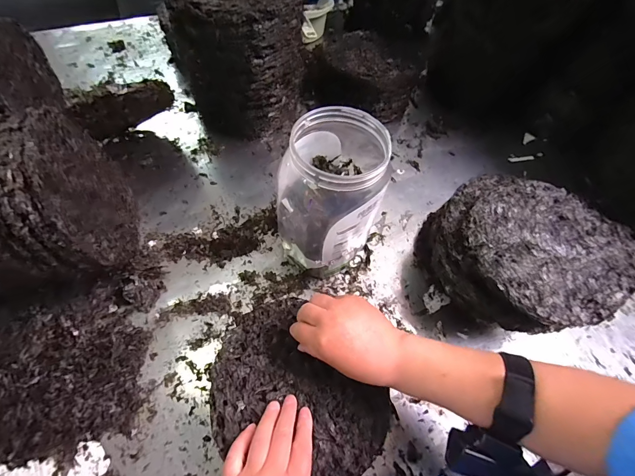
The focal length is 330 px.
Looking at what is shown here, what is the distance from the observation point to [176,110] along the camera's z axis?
0.673m

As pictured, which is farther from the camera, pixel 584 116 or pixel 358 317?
pixel 584 116

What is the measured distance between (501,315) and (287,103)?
1.670ft

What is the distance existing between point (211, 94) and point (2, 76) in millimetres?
271

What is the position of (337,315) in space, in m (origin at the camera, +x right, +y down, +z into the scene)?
(0.020, 0.079, 0.333)

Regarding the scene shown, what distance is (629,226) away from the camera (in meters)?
0.585

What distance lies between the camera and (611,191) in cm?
57.8

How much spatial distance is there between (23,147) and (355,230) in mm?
368

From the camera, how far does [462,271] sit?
0.420 m

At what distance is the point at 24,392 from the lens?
1.211ft

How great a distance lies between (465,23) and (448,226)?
0.429 m

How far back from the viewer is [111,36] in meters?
0.775

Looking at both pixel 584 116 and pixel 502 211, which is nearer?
pixel 502 211

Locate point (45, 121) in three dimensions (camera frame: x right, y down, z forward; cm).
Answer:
(-31.8, -13.6, 38.1)

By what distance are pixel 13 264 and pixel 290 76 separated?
1.576 feet

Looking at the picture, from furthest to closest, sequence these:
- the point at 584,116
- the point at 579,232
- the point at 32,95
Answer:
1. the point at 584,116
2. the point at 32,95
3. the point at 579,232

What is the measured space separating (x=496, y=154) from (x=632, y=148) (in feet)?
0.701

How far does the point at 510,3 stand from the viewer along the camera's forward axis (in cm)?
53.1

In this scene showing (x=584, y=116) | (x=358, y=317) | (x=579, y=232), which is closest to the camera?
(x=358, y=317)

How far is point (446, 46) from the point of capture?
673mm

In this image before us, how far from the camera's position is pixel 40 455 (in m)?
0.348

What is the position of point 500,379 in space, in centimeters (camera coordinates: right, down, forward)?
(15.8, 12.2, 28.2)

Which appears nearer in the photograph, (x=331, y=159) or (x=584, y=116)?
(x=331, y=159)
